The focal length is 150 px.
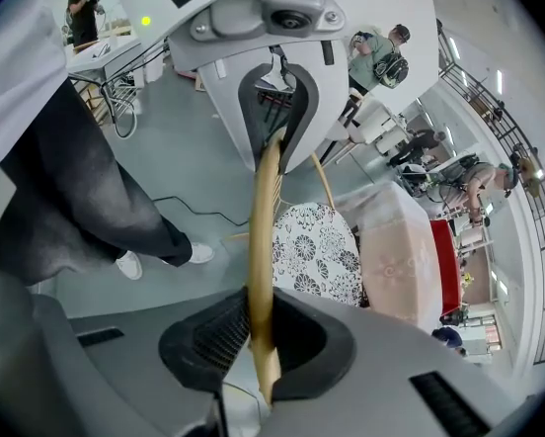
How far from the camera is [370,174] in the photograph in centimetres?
202.8

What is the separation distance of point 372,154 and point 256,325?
330.5 centimetres

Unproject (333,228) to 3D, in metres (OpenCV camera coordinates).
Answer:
(0.199, 0.034, 0.473)

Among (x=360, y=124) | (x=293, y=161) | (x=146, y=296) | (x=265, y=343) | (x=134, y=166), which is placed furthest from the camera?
(x=360, y=124)

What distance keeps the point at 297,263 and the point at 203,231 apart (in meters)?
0.566

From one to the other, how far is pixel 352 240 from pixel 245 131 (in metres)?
0.532

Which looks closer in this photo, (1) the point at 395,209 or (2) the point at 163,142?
(1) the point at 395,209

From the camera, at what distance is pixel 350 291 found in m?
0.447

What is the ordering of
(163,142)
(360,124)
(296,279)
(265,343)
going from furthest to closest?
1. (360,124)
2. (163,142)
3. (296,279)
4. (265,343)

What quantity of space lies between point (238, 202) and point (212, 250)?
0.344 meters

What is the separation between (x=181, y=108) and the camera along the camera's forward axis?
929mm

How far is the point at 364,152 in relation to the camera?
2.258m

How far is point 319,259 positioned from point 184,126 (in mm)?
1235

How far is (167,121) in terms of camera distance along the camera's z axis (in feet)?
2.768

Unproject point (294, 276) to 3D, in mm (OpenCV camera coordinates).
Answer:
(59, 150, 375)

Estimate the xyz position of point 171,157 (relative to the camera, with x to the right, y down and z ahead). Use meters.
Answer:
(-0.643, -0.390, 0.787)

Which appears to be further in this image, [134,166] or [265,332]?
[134,166]

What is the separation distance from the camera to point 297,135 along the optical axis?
0.346 ft

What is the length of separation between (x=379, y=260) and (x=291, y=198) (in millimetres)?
748

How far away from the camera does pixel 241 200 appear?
3.020ft

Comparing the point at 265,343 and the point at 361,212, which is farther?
the point at 361,212

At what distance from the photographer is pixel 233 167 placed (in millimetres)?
974

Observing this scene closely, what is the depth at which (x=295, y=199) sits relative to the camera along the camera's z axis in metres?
1.137
